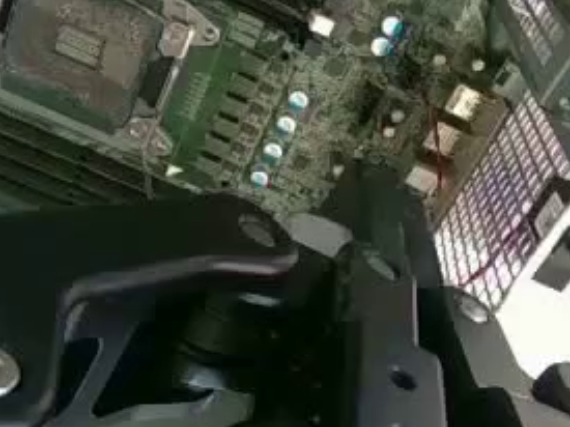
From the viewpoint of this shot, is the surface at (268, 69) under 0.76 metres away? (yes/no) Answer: yes
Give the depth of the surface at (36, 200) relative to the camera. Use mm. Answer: ~388 millimetres
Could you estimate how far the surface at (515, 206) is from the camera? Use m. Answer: ~0.260 metres
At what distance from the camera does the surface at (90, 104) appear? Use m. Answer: ~0.361 metres
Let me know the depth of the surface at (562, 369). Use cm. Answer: ~11.7 centimetres
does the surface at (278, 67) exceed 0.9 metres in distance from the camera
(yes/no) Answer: no
